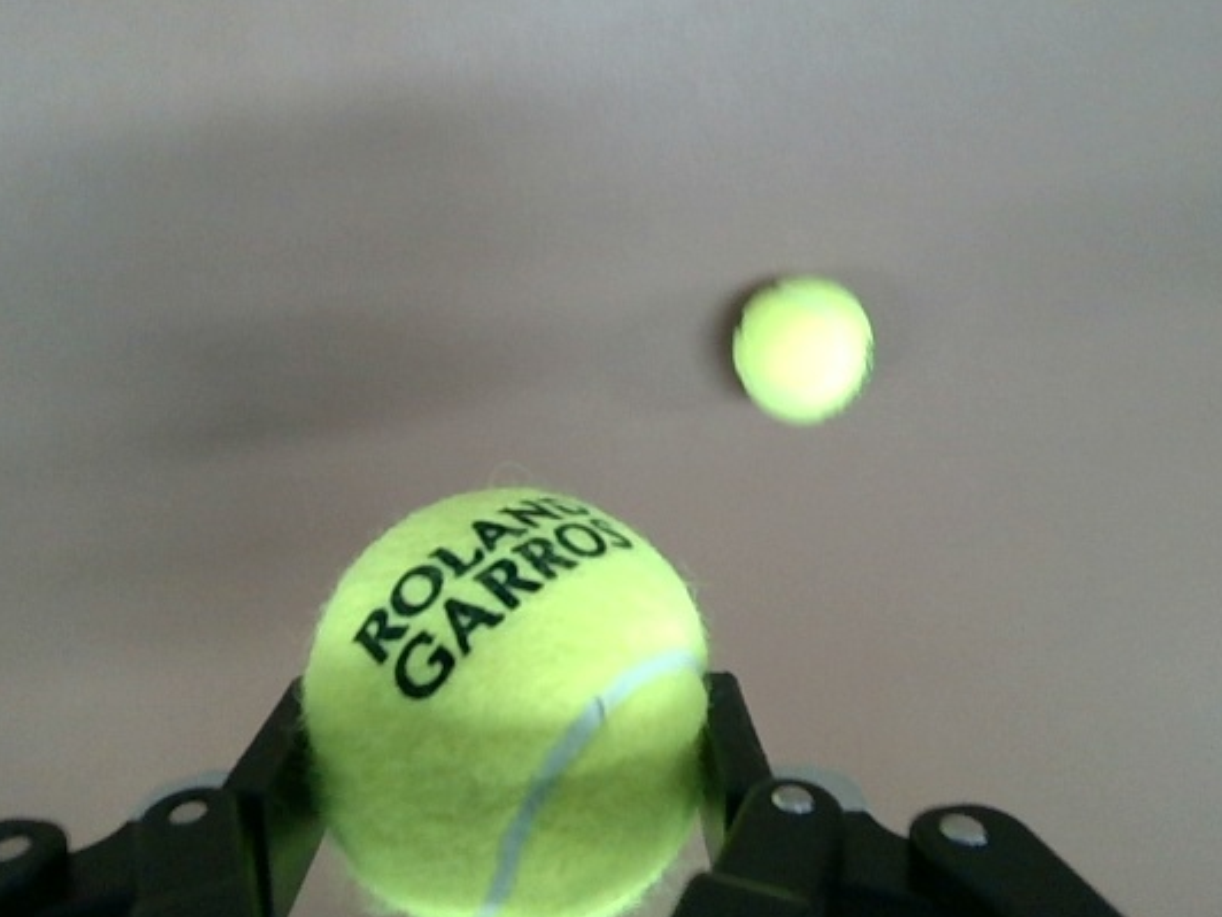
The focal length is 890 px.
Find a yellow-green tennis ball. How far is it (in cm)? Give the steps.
Location: (504, 681)
Opposite edges: (304, 710), (706, 710)
Apparent span = 706 − 304 = 402 px
Actual span ≈ 6.0 cm
Distance from the camera = focal length × actual span ÷ apparent span = 890 × 6.0 ÷ 402 = 13.3 cm
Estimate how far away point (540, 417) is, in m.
0.477
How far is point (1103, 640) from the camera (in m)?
0.556
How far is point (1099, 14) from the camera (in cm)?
42.2
